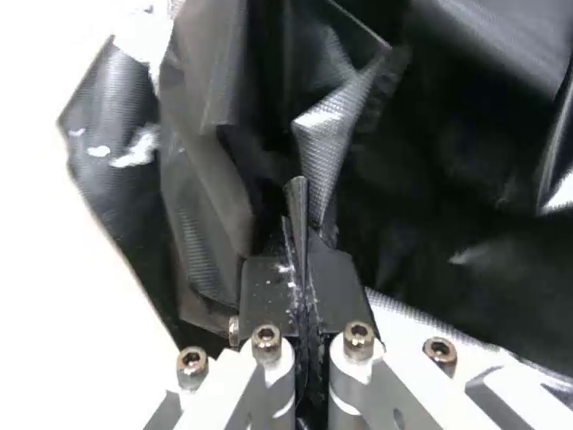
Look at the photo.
Of the pair the spot at <110, 204> and the spot at <269, 60>, the one farther out is the spot at <110, 204>.
The distance from the camera to the spot at <243, 220> comes out to 10.9 cm.
In camera coordinates, the spot at <217, 217> has a depth of 11.1 cm.
The distance separating the spot at <269, 60> and the spot at <248, 196> is roughly 3.0 cm.
The range from the camera to the spot at <217, 240> is 11.4 cm.
The distance from the camera to the spot at <261, 243> comes out to 11.0 cm.
